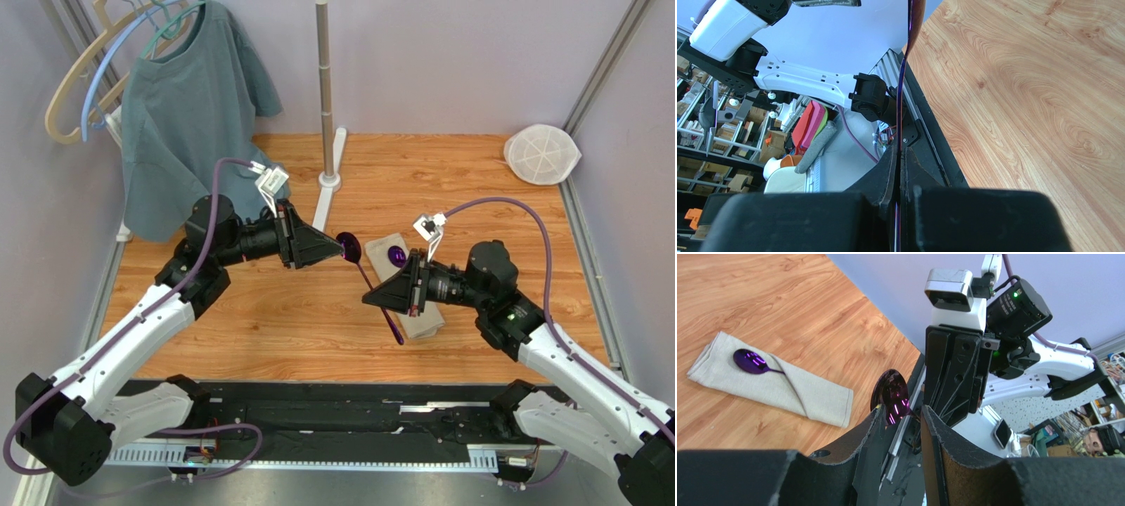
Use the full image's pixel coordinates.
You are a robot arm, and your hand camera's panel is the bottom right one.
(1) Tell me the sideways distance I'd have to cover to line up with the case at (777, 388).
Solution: left 8.6 inches
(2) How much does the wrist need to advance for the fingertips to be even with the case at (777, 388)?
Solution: 6.2 inches
